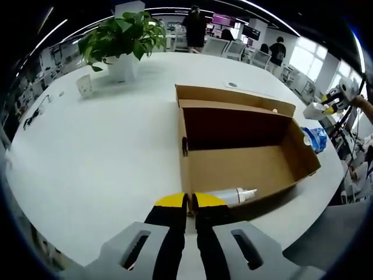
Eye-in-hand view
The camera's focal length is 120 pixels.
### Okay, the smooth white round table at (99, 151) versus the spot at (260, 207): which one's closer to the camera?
The spot at (260, 207), it seems.

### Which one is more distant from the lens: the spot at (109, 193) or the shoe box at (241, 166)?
That's the shoe box at (241, 166).

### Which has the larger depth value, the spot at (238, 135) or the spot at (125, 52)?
The spot at (125, 52), I'd say.

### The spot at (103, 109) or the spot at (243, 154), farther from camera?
My answer is the spot at (103, 109).

